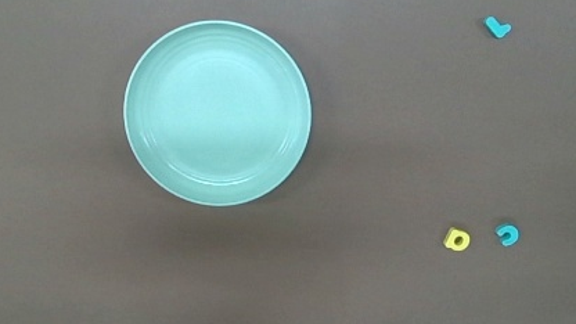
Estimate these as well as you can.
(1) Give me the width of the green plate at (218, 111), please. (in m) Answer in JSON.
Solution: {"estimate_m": 0.197}
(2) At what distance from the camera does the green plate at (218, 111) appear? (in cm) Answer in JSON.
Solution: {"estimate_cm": 58.6}
